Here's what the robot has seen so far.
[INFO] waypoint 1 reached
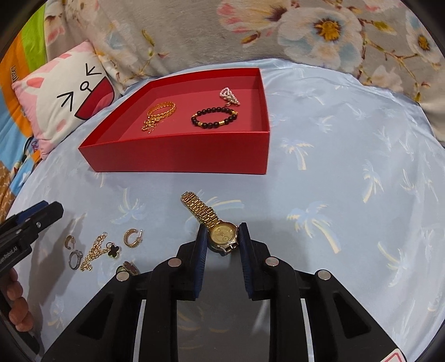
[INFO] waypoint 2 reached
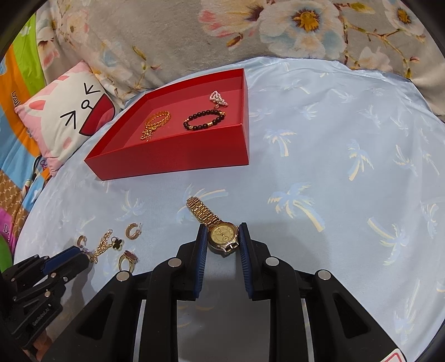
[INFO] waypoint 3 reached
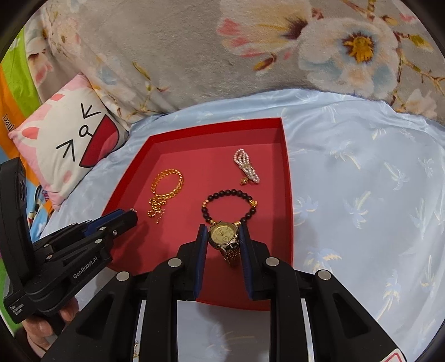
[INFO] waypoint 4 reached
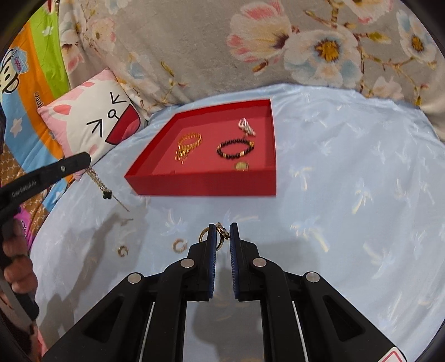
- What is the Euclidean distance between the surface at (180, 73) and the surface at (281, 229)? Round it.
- My estimate is 0.53m.
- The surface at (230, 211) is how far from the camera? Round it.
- Around 0.22m.
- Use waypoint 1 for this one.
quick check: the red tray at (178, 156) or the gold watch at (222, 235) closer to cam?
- It looks like the gold watch is nearer.
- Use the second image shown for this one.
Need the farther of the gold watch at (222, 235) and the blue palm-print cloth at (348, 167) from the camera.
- The blue palm-print cloth is the more distant one.
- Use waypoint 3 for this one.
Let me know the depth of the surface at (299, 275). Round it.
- The camera is 0.07m from the surface at (299, 275).
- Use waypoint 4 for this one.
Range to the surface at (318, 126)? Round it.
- 0.30m or so.
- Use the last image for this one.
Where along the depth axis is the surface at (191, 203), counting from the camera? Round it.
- 0.25m.
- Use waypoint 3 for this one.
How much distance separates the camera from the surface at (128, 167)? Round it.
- I'd estimate 0.25m.
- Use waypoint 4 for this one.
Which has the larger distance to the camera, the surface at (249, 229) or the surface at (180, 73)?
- The surface at (180, 73), by depth.
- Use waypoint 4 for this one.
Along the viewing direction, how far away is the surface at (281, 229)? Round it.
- Roughly 0.19m.
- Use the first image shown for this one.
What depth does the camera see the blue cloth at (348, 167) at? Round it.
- 0.16m, roughly.
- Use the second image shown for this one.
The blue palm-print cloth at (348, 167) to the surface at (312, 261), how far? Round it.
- Looks like 0.11m.
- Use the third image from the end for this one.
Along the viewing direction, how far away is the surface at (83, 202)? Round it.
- 0.21m.
